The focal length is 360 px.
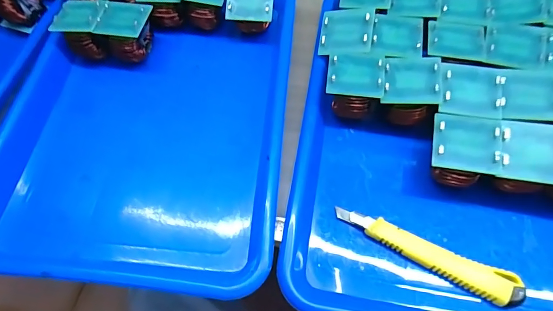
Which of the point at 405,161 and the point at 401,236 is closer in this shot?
the point at 401,236

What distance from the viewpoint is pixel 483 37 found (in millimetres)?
322

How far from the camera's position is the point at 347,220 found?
0.286 m

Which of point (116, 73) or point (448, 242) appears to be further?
point (116, 73)

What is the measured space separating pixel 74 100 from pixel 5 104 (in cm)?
5.9

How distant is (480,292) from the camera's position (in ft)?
0.839

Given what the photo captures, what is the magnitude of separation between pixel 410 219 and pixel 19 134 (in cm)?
35.0

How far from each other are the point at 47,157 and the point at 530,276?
41.7cm

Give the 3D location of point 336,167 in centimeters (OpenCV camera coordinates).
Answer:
(5.3, 1.0, 31.6)

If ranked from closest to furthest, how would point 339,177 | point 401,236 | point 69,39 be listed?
point 401,236 < point 339,177 < point 69,39

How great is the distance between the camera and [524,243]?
0.279 meters

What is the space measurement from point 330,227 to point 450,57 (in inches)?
7.10

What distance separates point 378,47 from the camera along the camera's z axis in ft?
1.051

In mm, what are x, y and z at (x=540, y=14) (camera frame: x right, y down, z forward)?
(235, -125, 329)

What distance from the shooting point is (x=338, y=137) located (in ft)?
1.081

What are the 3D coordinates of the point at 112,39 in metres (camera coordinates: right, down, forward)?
(-0.165, -0.116, 0.358)

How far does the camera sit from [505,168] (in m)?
0.265

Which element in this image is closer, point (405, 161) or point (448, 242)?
point (448, 242)

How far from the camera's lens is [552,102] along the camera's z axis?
0.284 metres

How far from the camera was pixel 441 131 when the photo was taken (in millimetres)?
278

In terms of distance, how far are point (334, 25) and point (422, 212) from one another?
0.603ft

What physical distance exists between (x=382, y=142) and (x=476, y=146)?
7.8cm

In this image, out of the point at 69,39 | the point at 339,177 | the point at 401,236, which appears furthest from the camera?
the point at 69,39
